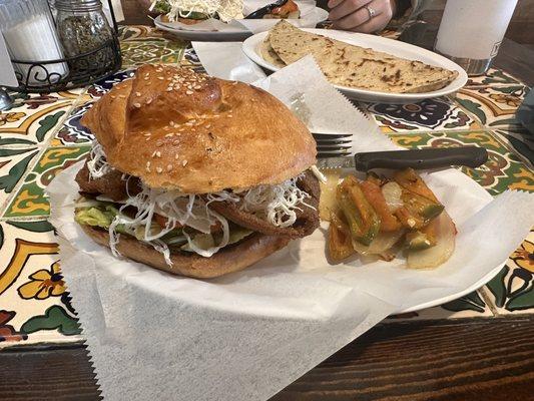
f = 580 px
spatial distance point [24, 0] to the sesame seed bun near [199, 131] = 38.0 cm.
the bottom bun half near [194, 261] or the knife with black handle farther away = The knife with black handle.
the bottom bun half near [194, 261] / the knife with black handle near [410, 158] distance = 18.4 cm.
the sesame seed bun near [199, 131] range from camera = 35.3 cm.
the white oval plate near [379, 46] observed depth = 73.7 cm.
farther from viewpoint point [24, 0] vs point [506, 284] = Point [24, 0].
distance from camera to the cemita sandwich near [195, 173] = 34.0 cm.
